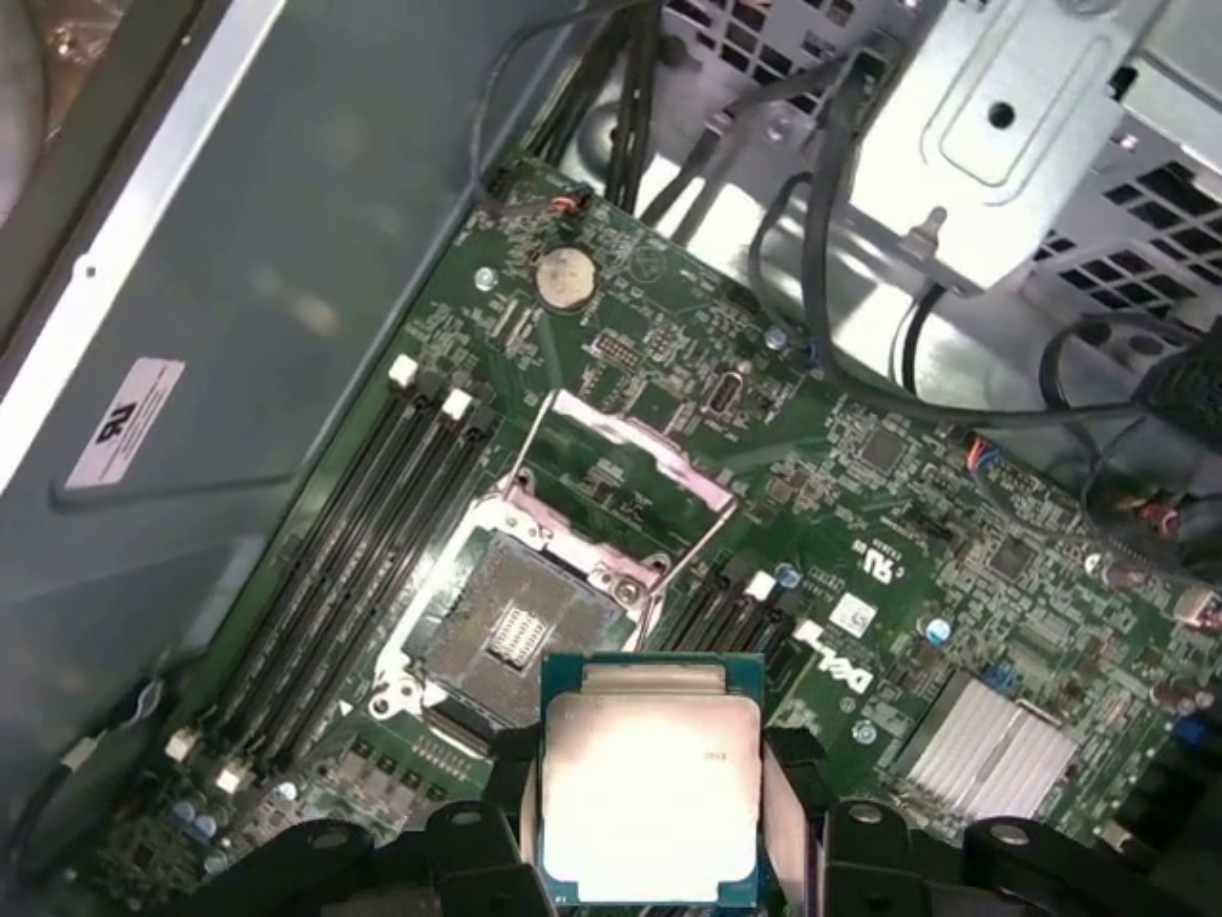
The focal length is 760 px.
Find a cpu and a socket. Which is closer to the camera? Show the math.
Cpu: at (652, 784), depth ~ 14.4 cm
Socket: at (520, 631), depth ~ 26.3 cm
Comparison: 14.4 < 26.3
Closer to the camera: cpu
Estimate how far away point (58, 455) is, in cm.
13.9
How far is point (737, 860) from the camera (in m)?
0.15
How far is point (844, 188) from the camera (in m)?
0.18
